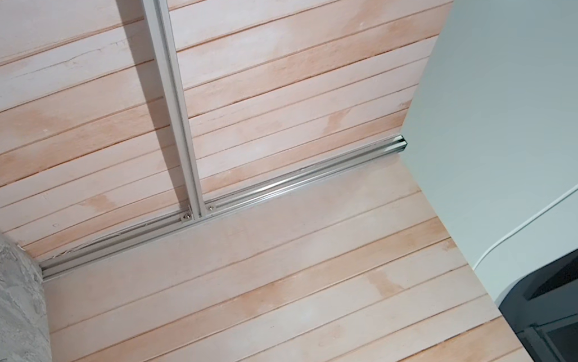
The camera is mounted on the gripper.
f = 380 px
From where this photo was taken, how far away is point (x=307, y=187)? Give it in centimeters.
approx. 99.8 centimeters
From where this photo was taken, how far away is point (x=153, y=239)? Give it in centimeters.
approx. 87.5 centimeters
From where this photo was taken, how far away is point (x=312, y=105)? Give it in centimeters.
approx. 82.8 centimeters
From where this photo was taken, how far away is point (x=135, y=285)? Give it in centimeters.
approx. 81.8 centimeters
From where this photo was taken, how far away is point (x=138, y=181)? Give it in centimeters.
approx. 75.1 centimeters
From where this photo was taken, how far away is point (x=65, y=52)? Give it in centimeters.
approx. 47.9 centimeters
